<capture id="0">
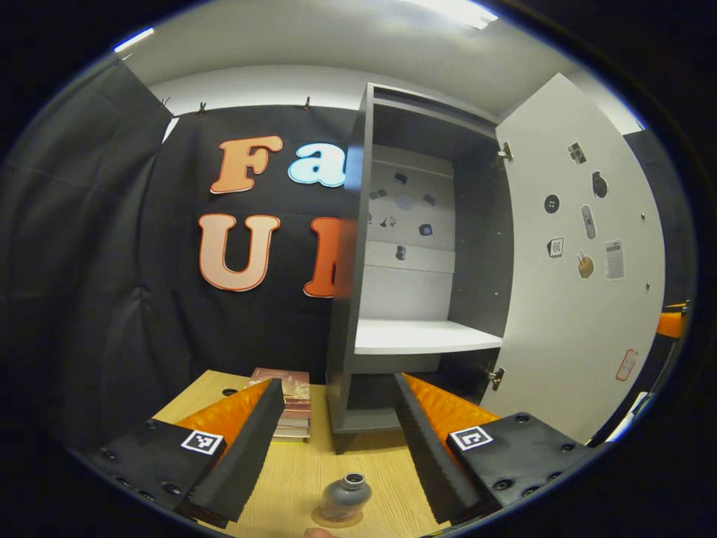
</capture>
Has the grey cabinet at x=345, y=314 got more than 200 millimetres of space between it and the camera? Yep
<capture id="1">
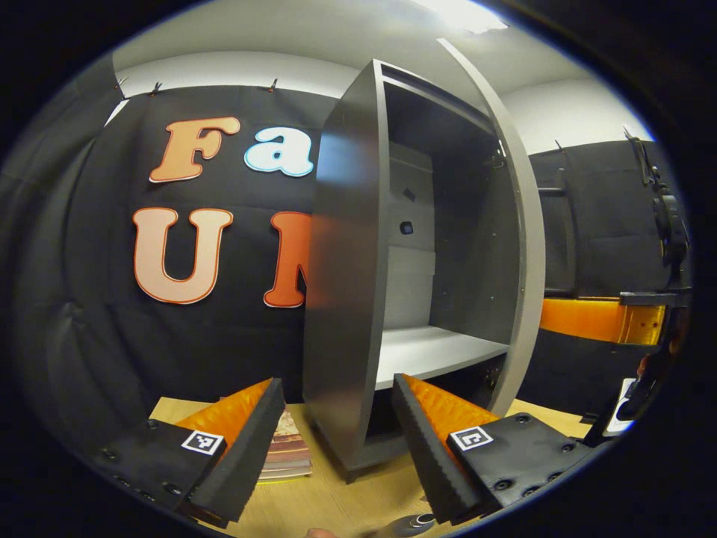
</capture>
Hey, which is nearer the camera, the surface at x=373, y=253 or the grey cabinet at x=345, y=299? The surface at x=373, y=253
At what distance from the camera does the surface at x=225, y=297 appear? About 570 millimetres
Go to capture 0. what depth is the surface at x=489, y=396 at About 403 millimetres
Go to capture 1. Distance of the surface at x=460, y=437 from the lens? About 68 millimetres
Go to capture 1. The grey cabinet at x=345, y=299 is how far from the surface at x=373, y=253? About 100 millimetres
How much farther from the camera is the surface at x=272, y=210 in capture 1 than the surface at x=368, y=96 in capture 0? 253 millimetres
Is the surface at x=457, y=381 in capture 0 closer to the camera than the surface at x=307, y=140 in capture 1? Yep
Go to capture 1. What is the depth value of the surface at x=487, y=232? About 503 millimetres
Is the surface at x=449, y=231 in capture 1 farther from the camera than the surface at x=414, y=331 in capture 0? Yep
